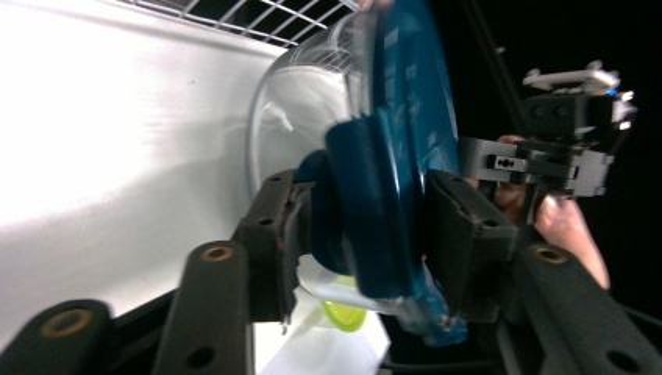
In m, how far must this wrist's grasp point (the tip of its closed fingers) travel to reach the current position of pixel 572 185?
0.178

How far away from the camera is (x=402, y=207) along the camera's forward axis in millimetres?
92

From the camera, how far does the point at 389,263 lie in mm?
97

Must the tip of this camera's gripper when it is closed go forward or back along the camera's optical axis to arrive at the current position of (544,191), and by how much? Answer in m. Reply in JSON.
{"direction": "forward", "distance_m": 0.114}

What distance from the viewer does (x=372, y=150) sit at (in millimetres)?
90

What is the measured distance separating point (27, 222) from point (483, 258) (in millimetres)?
291

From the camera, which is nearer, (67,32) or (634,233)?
(67,32)

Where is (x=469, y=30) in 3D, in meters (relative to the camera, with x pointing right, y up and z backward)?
(0.414, 0.463, -0.994)

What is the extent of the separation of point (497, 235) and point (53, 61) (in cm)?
37.7

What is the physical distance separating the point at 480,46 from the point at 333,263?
1.080 m

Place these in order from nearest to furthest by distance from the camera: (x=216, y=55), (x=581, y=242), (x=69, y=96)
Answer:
(x=581, y=242)
(x=69, y=96)
(x=216, y=55)

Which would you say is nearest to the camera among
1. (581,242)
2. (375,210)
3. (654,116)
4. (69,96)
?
(375,210)

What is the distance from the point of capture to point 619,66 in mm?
858

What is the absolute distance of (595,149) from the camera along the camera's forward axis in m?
0.239

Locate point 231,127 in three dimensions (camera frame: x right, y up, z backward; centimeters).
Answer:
(-12.9, 7.9, -44.6)

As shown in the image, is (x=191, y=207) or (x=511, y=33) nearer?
(x=191, y=207)

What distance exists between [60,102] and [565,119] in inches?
15.74

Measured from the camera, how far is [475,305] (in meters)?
0.076

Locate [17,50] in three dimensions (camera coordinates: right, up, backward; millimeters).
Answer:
(-256, 112, -277)

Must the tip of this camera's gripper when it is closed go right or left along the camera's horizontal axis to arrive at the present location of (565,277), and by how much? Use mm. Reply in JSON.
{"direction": "right", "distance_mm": 30}

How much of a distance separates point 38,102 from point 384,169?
31.6 centimetres

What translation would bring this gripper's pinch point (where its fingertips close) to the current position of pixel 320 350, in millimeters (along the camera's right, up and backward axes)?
(-22, -212, -337)

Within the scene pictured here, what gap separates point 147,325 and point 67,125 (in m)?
0.297

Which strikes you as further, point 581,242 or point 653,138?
point 653,138

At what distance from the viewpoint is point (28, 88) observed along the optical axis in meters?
0.271

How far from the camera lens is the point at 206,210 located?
36.3cm

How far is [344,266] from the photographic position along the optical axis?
0.111m
